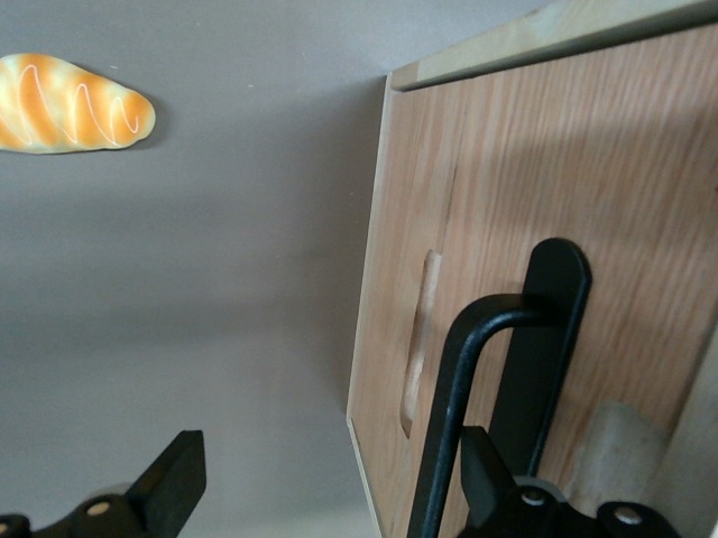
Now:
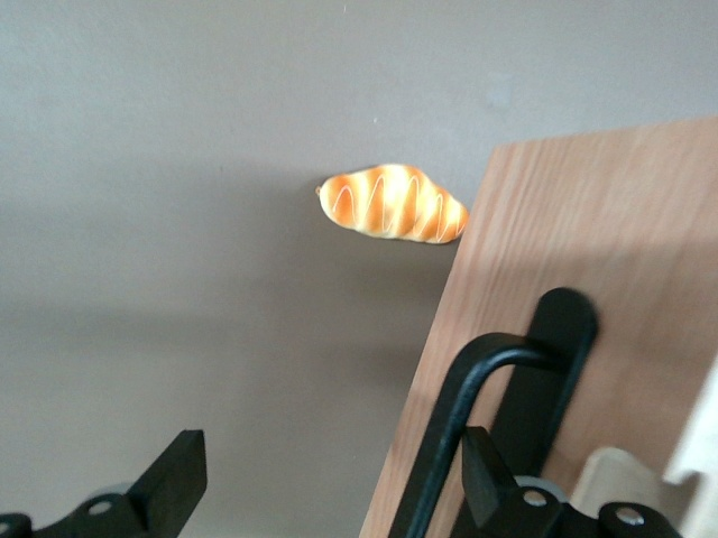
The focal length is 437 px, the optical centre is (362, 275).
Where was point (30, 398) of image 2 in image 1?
out of view
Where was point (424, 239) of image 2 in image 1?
[93, 145]
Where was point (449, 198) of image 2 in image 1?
[102, 86]
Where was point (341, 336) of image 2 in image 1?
[59, 276]
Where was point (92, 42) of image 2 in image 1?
out of view
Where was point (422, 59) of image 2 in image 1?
out of view
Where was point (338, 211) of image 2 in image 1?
out of view
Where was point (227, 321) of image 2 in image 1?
out of view
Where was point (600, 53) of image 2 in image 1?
out of view
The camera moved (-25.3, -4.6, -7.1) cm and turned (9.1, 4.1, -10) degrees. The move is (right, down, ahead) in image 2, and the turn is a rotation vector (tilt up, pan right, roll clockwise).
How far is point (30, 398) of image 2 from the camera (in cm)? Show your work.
In image 1: out of view, so can't triangulate
Estimated depth ≈ 35.4 cm
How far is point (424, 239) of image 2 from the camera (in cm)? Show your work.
In image 1: (93, 145)
Lens distortion: small
With the camera's turn undone = (93, 145) rotated by (-9.1, -4.1, 10) degrees = (82, 166)
Shift in x = 82 - 424 = -342 px
Pixels from centre = 82 - 362 = -280 px
Depth = (focal length × move right - pixels from centre × move ahead) / shift = (437 × (-25.3) - (-280) × (-7.1)) / (-342) = (-11056.1 - 1988) / (-342) = -13044.1 / (-342) = 38.1 cm
